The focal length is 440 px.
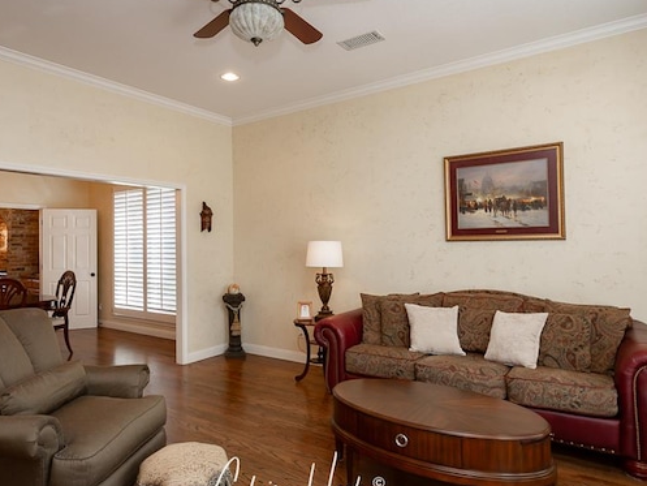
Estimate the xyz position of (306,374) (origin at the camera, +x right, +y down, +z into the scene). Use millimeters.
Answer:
(-190, 1420, 4672)

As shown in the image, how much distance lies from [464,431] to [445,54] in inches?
128

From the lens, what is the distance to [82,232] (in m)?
7.57

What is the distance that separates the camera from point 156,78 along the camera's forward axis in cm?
436

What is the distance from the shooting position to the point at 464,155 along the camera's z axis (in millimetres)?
4210

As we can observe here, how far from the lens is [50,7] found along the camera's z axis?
3011 mm

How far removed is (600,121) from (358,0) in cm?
218

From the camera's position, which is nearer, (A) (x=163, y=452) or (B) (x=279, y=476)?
(A) (x=163, y=452)

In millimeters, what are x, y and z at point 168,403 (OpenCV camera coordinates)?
(-1400, 1443, 3837)

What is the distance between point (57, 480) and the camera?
1791 mm

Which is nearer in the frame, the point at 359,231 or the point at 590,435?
the point at 590,435

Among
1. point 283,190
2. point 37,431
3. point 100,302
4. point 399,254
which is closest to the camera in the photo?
point 37,431

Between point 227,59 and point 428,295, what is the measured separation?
9.45ft

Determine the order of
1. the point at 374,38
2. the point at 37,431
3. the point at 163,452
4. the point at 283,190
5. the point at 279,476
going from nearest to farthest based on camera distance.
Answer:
the point at 37,431 < the point at 163,452 < the point at 279,476 < the point at 374,38 < the point at 283,190

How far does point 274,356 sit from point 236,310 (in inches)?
29.9

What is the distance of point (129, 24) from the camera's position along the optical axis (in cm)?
327

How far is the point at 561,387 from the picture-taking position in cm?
287

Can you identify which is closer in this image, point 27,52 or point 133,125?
point 27,52

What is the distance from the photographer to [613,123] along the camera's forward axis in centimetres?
360

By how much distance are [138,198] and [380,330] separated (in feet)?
16.4

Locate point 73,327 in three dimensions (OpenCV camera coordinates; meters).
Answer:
(-4.38, 1.48, 7.40)

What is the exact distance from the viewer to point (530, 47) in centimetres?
389

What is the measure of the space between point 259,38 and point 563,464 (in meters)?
3.20
